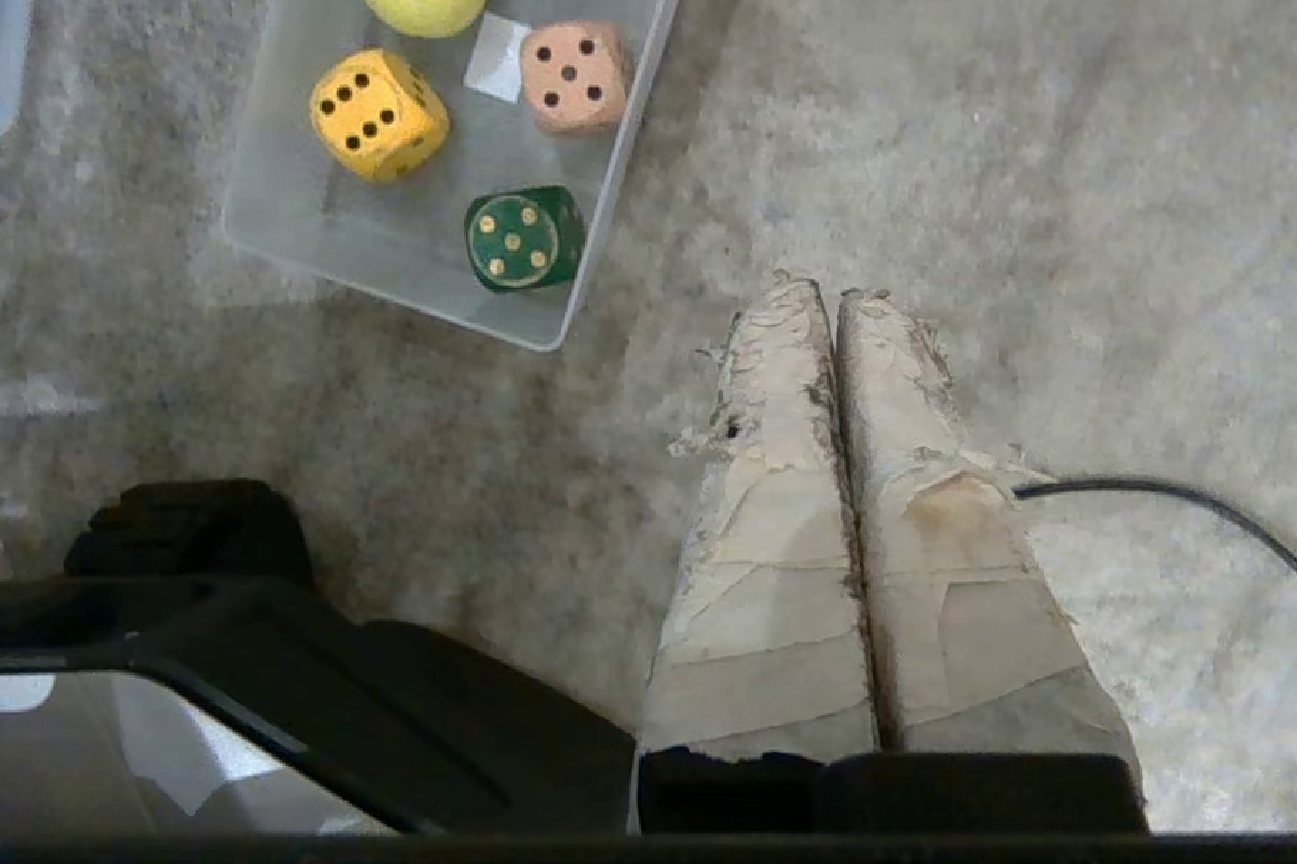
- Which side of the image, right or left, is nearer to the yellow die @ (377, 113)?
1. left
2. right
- 1
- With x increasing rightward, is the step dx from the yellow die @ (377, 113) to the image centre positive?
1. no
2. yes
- 2
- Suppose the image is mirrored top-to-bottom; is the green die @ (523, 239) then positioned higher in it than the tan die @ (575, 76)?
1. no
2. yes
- 2
